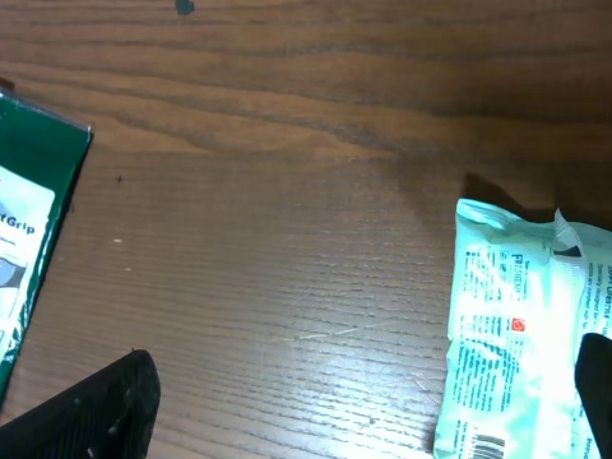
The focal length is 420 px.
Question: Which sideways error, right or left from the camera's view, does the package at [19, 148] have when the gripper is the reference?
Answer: left

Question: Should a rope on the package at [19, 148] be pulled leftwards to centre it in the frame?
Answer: no

